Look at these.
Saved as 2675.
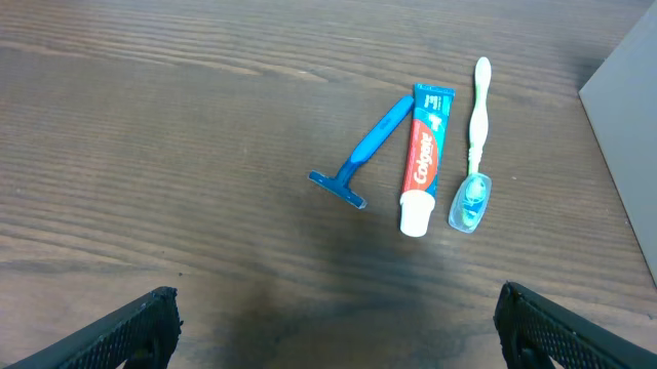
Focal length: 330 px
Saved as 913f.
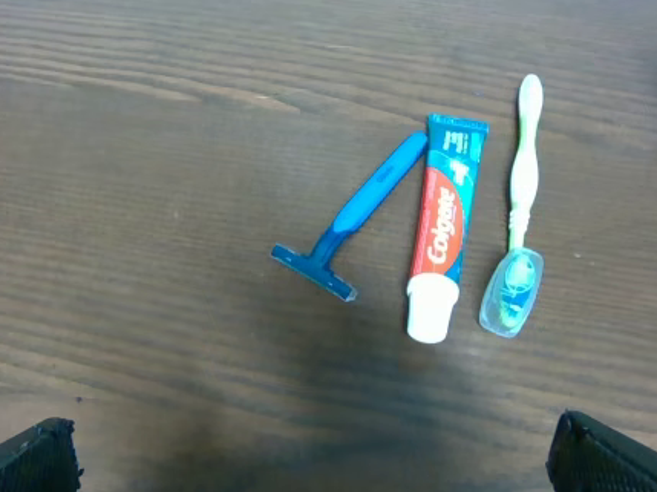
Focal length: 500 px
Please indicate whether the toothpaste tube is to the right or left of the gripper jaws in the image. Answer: right
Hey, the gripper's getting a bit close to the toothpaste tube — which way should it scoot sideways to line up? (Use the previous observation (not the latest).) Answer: right
